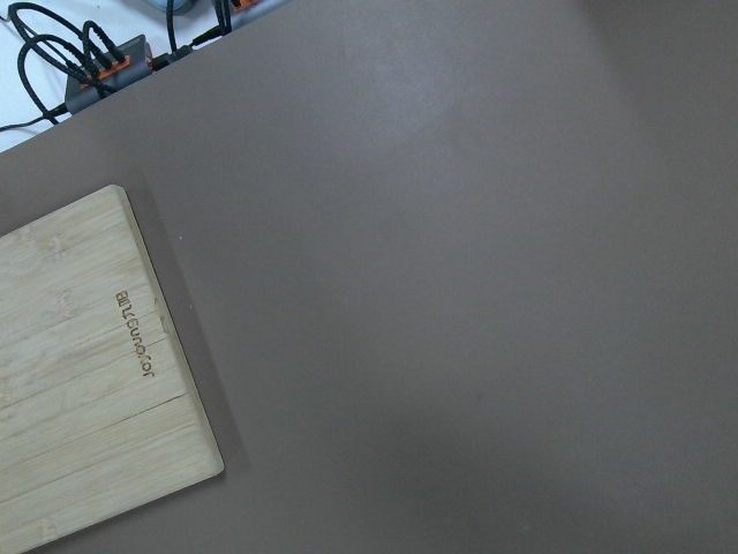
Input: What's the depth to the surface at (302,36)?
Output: 42.6cm.
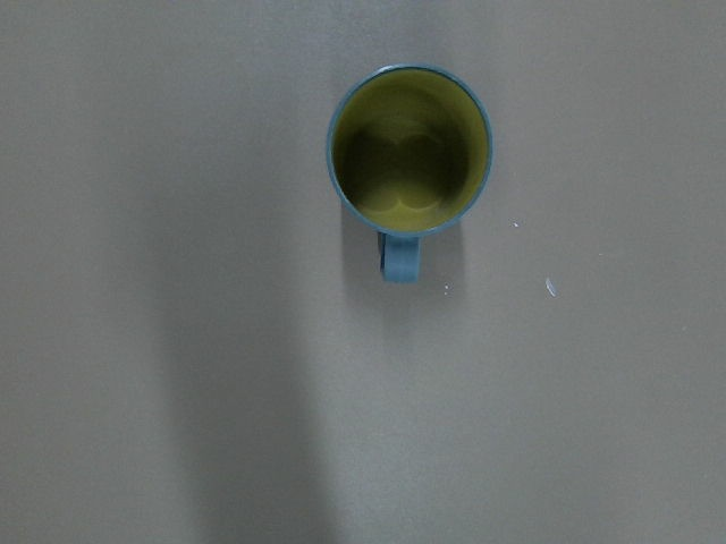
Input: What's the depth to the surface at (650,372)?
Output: 36.2cm.
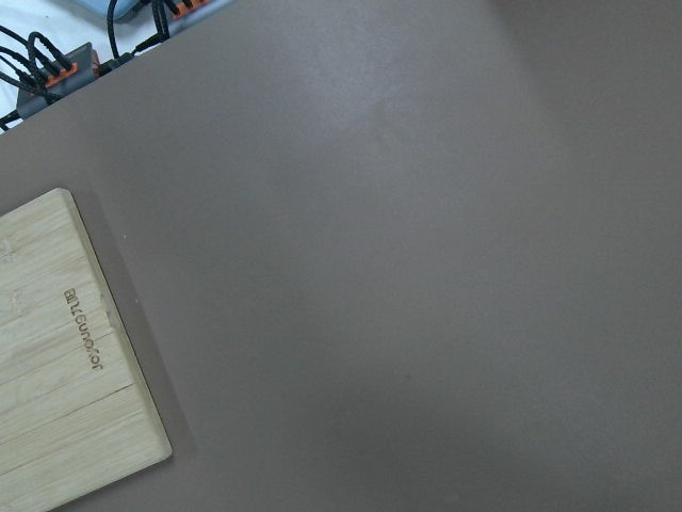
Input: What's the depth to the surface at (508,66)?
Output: 38.7cm.
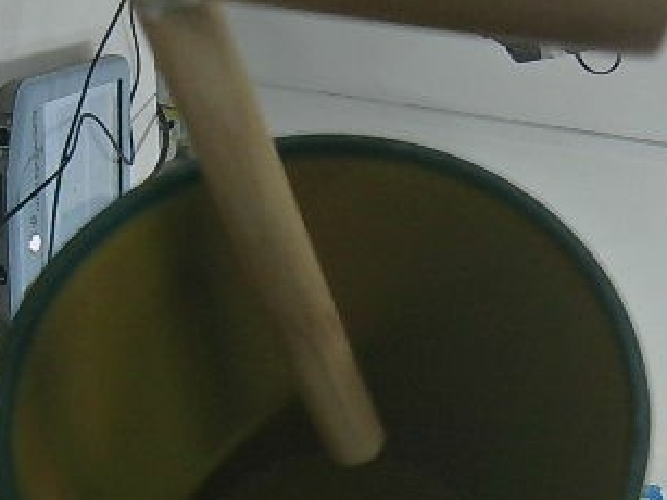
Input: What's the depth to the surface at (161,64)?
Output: 11.8cm.
